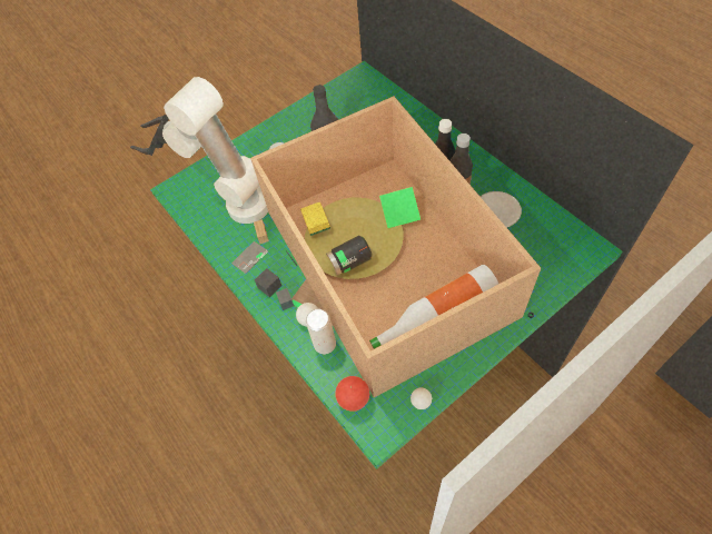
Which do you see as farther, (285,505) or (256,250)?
(285,505)

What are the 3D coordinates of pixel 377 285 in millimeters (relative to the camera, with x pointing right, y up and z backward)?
(54, -46, -1415)

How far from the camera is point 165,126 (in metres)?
1.48

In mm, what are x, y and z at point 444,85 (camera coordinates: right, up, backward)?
(249, 511, -1601)

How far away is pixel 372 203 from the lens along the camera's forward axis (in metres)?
1.53

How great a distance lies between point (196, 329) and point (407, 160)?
4.142 feet

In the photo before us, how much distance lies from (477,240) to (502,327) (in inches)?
8.32

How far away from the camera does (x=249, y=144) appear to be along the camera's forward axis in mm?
1712

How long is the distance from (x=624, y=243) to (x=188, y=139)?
110.5cm

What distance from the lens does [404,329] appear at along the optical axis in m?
1.22

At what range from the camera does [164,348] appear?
2313 mm

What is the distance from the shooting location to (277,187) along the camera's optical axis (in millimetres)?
1487

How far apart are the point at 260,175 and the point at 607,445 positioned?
1523 mm

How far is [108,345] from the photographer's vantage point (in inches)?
92.17

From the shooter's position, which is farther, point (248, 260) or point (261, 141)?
point (261, 141)

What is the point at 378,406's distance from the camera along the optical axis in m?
1.25

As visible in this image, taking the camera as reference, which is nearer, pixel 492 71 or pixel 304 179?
pixel 492 71
